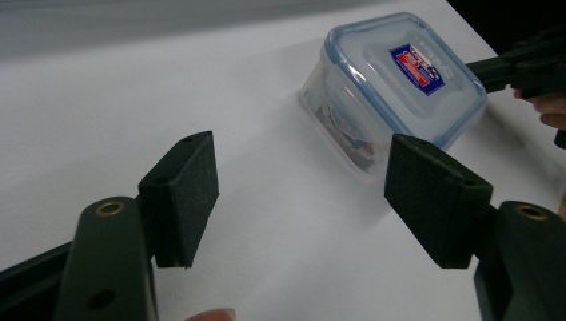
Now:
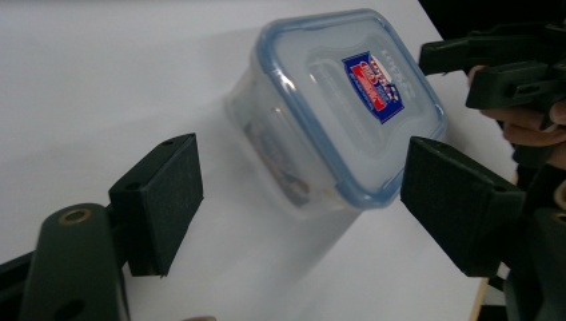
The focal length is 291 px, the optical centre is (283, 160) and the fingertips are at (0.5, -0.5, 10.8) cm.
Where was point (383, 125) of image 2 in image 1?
[429, 96]
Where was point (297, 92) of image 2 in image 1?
[360, 74]
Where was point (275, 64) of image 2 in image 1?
[341, 56]
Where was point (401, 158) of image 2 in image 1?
[447, 121]
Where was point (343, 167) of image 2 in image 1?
[402, 125]
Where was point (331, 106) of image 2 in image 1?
[387, 82]
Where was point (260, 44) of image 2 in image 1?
[328, 44]
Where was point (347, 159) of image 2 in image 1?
[404, 119]
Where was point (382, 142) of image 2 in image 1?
[429, 108]
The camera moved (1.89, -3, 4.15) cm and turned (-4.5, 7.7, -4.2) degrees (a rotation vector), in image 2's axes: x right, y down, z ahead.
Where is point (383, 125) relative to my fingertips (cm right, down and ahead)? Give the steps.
Same point in image 1: (429, 96)
Lens distortion: small
With the camera's turn undone = (429, 96) rotated by (4.5, -7.7, 4.2) degrees = (390, 85)
Disparity in y = 85 - 125 = -40 px
Pixels from centre = 85 - 160 = -75 px
Depth = (focal length × move down - pixels from centre × move ahead) / disparity = (291 × (-3) - (-75) × 4.15) / (-40) = (-873 - (-311.25)) / (-40) = -561.75 / (-40) = 14.0 cm
Right of the camera = (x - centre x) × depth / focal length = (383 - 283) × 14.0 / 291 = 4.8 cm
Down from the camera = (y - centre y) × depth / focal length = (125 - 160) × 14.0 / 291 = -1.7 cm
From the fingertips = (right, down, depth) - fingertips = (4.8, -1.7, 14.0) - (0.5, -0.5, 10.8) = (4.3, -1.2, 3.2) cm
Between the fingers? no
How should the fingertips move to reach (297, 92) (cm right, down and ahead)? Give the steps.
Same point in image 1: (360, 74)
Lens distortion: small
With the camera's turn undone = (360, 74) rotated by (4.5, -7.7, 4.2) degrees = (328, 56)
Disparity in y = 56 - 92 = -36 px
Pixels from centre = 56 - 160 = -104 px
Depth = (focal length × move down - pixels from centre × move ahead) / disparity = (291 × (-3) - (-104) × 4.15) / (-36) = (-873 - (-431.6)) / (-36) = -441.4 / (-36) = 12.3 cm
Right of the camera = (x - centre x) × depth / focal length = (297 - 283) × 12.3 / 291 = 0.6 cm
Down from the camera = (y - centre y) × depth / focal length = (92 - 160) × 12.3 / 291 = -2.9 cm
From the fingertips = (right, down, depth) - fingertips = (0.6, -2.9, 12.3) - (0.5, -0.5, 10.8) = (0.1, -2.4, 1.5) cm
Between the fingers? no
